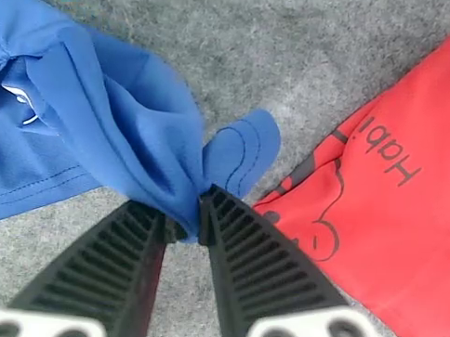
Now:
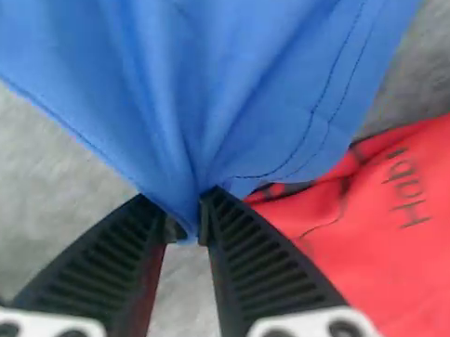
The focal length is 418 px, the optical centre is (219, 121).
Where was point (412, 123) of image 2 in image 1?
[375, 97]
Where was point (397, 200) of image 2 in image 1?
[384, 162]
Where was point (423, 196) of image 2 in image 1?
[404, 153]
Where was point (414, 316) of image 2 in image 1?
[440, 258]
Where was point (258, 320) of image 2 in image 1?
on the gripper
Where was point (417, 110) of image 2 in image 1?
[376, 86]
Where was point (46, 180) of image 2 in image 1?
hidden
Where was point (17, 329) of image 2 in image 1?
on the gripper
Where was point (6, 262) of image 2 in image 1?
hidden
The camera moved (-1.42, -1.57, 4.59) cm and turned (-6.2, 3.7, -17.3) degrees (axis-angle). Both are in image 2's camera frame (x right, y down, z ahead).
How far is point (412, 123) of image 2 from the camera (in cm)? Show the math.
Match in image 1: (375, 97)
Lens distortion: small
Corrected for the turn = (375, 97) rotated by (6.2, -3.7, 17.3) degrees = (353, 96)
Parallax in x = 353 - 412 = -59 px
Pixels from centre = 353 - 219 = 134 px
Depth = (focal length * move right - pixels from centre * move ahead) / parallax = (418 * (-1.42) - 134 * 4.59) / (-59) = (-593.56 - 615.06) / (-59) = -1208.62 / (-59) = 20.5 cm
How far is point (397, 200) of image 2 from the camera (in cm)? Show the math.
Match in image 1: (384, 162)
Lens distortion: small
Corrected for the turn = (384, 162) rotated by (6.2, -3.7, 17.3) degrees = (340, 159)
Parallax in x = 340 - 397 = -57 px
Pixels from centre = 340 - 219 = 121 px
Depth = (focal length * move right - pixels from centre * move ahead) / parallax = (418 * (-1.42) - 121 * 4.59) / (-57) = (-593.56 - 555.39) / (-57) = -1148.95 / (-57) = 20.2 cm
